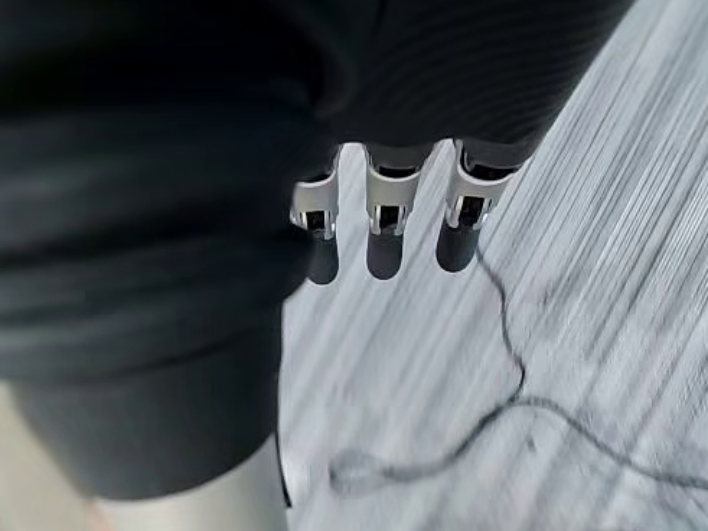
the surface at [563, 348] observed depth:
54.0 centimeters.
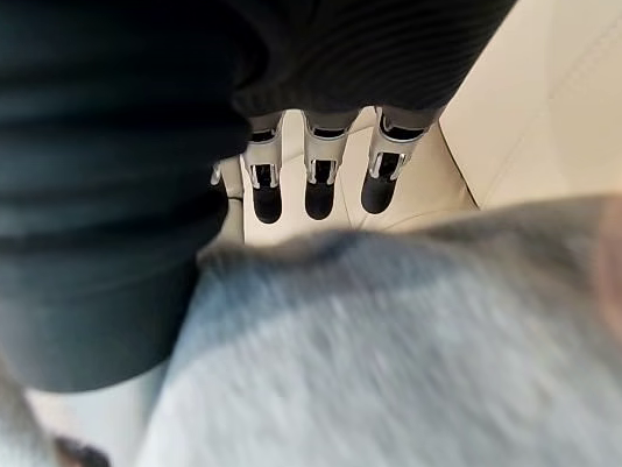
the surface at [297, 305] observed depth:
6.1 centimeters.
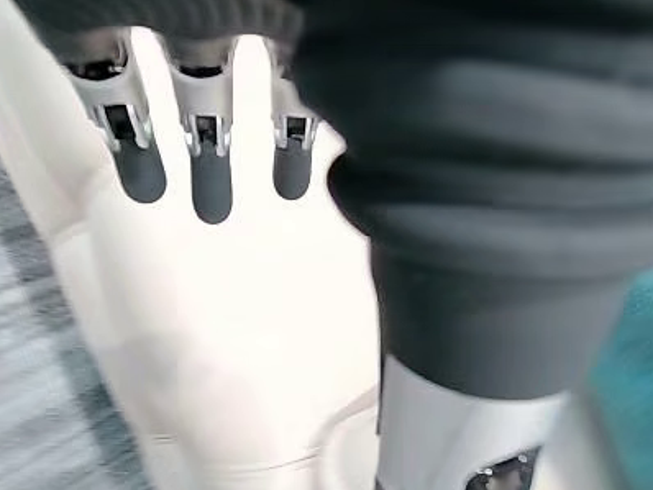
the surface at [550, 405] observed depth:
6.2 centimeters.
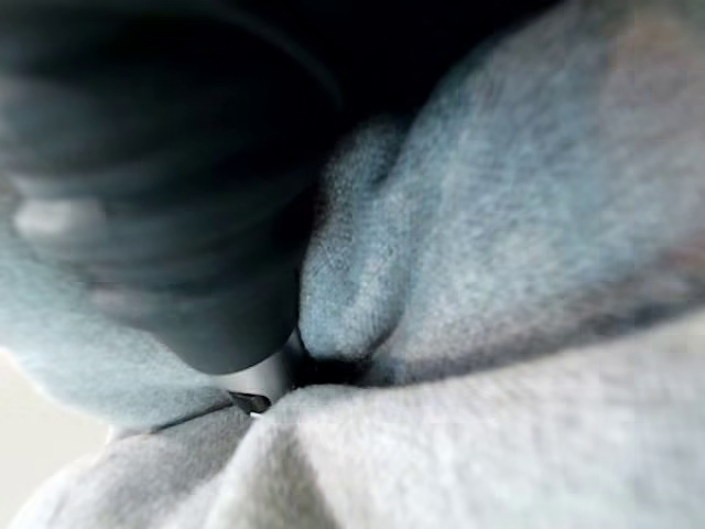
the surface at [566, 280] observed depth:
4.4 centimeters.
